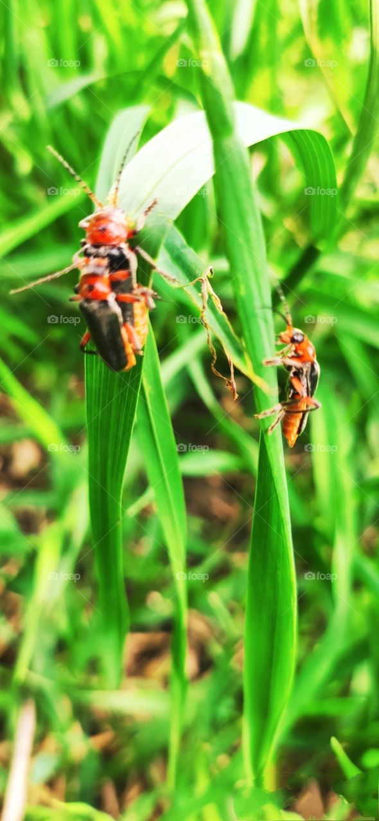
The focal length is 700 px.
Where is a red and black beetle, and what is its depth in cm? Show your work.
Position in the image: (109, 281)
Edge pixels: (50, 146), (121, 369)
Apparent span = √((121 - 50)² + (369 - 146)²) = 234 px
Real span ≈ 2.1 cm
Distance from the camera = focal length × real span / apparent span = 700 × 2.1 / 234 = 6.3 cm
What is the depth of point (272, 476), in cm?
6.4
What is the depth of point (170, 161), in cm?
6.5
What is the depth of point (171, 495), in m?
0.081
